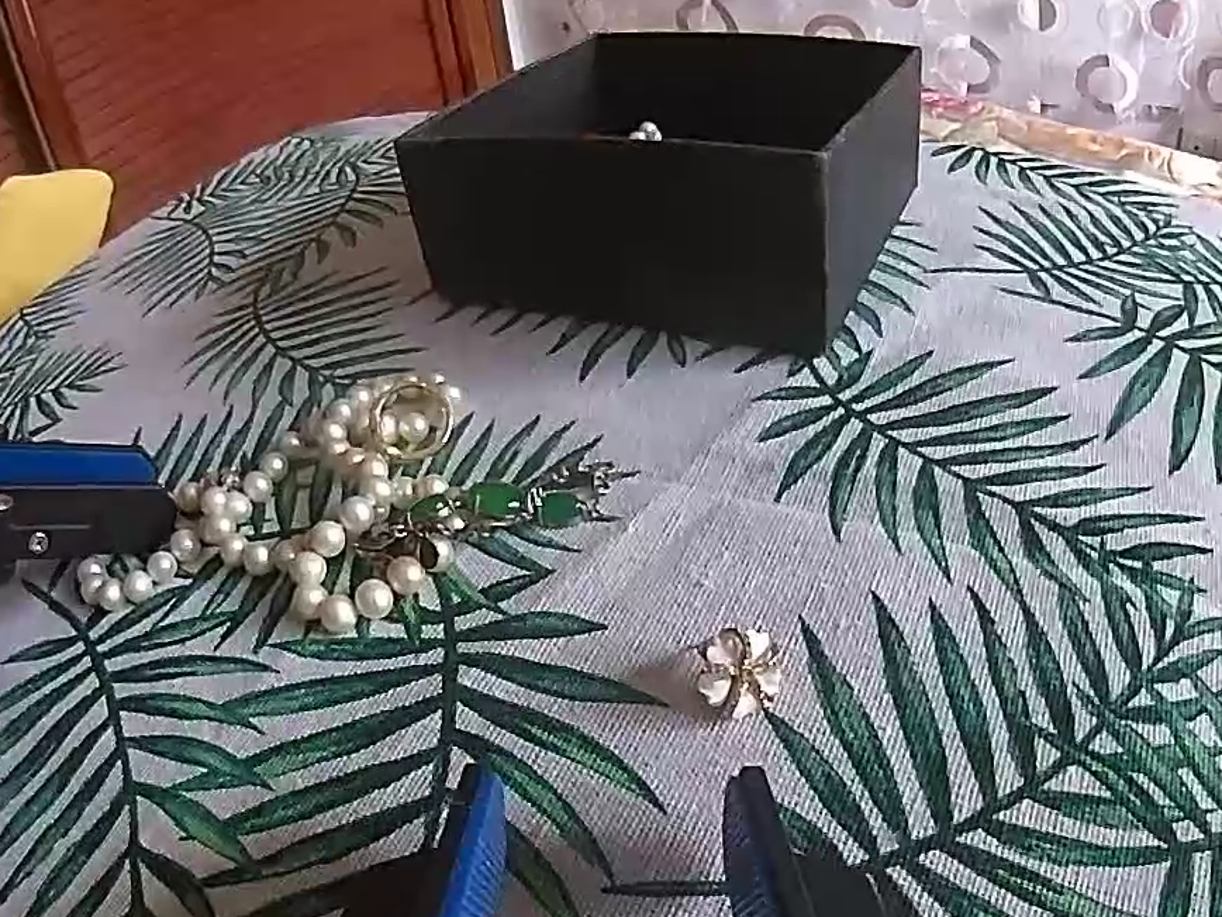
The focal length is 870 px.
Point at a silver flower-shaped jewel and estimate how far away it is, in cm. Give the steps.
Pixel: (739, 669)
Edge pixels: (738, 627), (738, 716)
Size in the image = 716 − 627 = 89 px
Physical size ≈ 1.5 cm
Distance from the camera = focal length × physical size / size in the image = 870 × 1.5 / 89 = 14.7 cm
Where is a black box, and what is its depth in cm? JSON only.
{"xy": [746, 230], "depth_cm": 19.7}
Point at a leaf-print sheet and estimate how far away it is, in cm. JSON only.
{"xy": [1217, 599], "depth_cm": 14.7}
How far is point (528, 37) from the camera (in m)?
2.070
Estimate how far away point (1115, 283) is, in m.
0.231
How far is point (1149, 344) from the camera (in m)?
0.208
